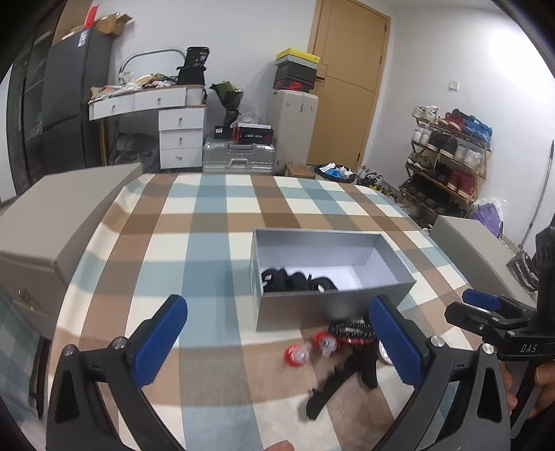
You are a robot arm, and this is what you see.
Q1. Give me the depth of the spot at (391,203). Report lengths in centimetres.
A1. 56.5

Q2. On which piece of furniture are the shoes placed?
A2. The shoes are placed on a rack with several shelves.

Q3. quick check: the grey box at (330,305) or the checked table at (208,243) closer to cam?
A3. grey box

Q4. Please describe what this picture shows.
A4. The picture shows a room in which a table with a checked covering holds an open grey bin and several small dark, red and white objects, with gripper fingers in the foreground and drawers, a door and a shoe rack in the background.

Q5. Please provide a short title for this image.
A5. Robot Grippers at a Checked Table

